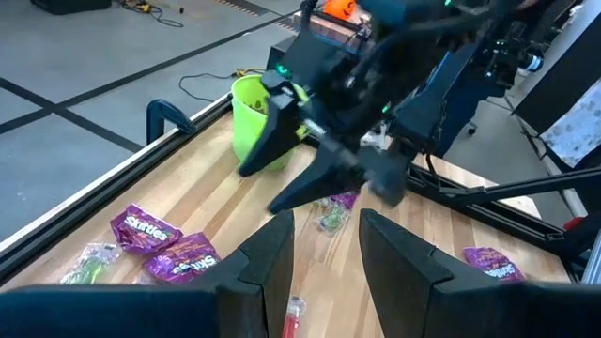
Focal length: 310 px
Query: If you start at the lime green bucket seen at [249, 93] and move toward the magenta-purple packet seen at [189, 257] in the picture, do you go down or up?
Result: down
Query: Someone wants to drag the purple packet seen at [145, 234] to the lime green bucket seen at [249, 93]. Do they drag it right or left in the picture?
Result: right
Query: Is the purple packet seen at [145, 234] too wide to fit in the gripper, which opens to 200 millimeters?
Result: nope
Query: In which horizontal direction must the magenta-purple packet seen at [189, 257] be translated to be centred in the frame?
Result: right
